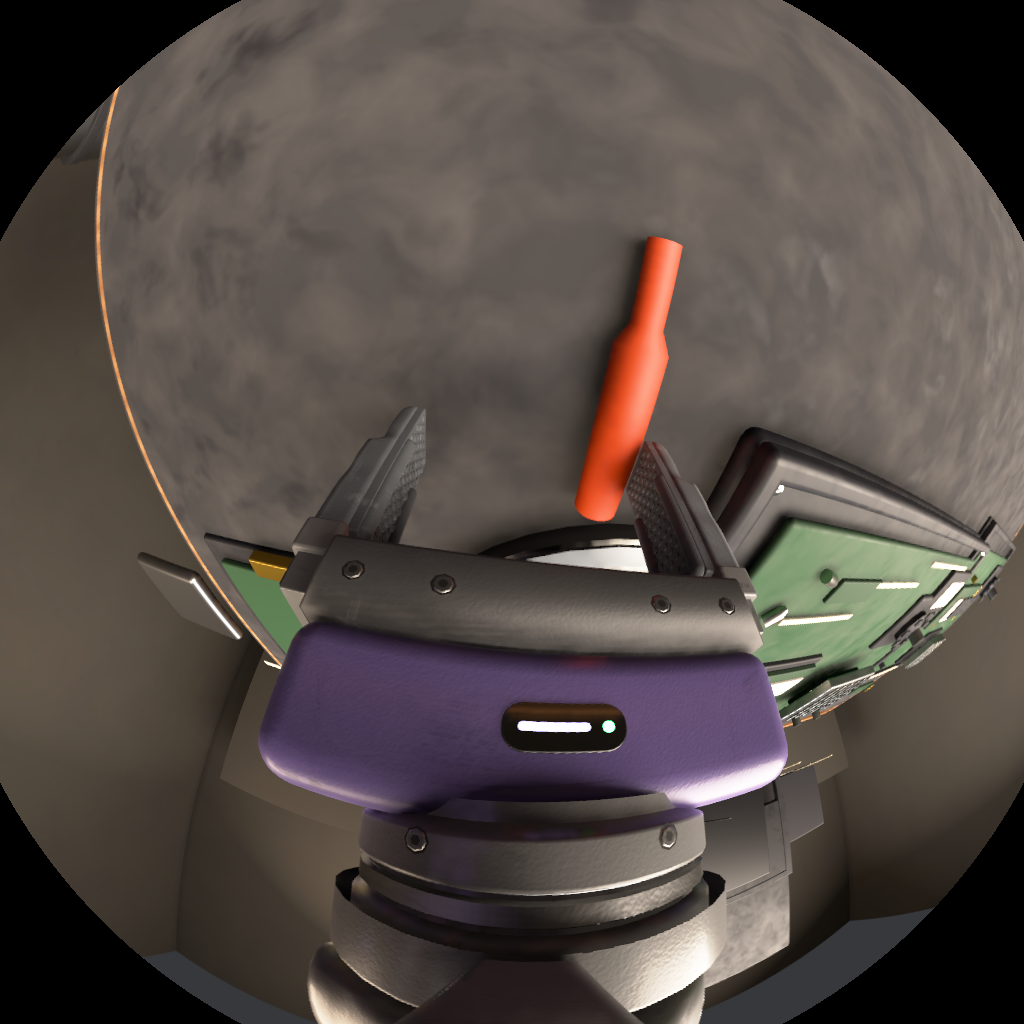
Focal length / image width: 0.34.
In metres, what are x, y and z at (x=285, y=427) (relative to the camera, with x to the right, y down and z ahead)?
(-0.126, -0.047, 0.162)

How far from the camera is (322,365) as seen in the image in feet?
0.461

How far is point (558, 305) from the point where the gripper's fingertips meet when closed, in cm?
6.3

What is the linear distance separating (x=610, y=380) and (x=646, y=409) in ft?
0.062

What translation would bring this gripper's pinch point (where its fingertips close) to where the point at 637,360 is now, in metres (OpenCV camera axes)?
(0.038, -0.030, -0.033)

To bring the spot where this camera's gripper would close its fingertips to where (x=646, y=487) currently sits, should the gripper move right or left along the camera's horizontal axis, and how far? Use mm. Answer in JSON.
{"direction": "right", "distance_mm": 47}

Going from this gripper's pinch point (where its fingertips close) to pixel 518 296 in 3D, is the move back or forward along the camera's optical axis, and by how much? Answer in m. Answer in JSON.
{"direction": "back", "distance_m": 0.029}

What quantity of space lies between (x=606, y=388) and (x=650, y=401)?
0.019m

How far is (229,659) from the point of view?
133.8cm

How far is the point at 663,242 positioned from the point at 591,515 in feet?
0.414

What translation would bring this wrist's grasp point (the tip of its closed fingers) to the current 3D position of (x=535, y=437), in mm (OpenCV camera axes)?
(2, -8, 14)

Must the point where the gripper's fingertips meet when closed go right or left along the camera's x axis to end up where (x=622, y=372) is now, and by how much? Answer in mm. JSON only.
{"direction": "right", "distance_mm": 34}

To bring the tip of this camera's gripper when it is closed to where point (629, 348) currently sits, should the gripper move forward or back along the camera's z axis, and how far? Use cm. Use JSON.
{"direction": "back", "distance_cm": 3.3}

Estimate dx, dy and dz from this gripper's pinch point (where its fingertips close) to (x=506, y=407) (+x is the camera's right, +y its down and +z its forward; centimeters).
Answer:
(-1.2, -2.0, 0.4)

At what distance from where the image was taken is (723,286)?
0.108 metres

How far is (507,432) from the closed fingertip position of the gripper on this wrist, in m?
0.020

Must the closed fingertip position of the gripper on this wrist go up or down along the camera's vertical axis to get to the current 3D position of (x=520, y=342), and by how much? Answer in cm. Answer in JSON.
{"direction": "up", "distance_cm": 4.4}

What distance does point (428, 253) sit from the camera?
109mm

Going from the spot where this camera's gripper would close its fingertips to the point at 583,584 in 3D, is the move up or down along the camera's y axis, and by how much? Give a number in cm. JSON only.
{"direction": "down", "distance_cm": 4.2}

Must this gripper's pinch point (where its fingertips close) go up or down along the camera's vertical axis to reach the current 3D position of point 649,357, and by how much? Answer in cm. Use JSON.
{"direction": "up", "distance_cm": 3.1}
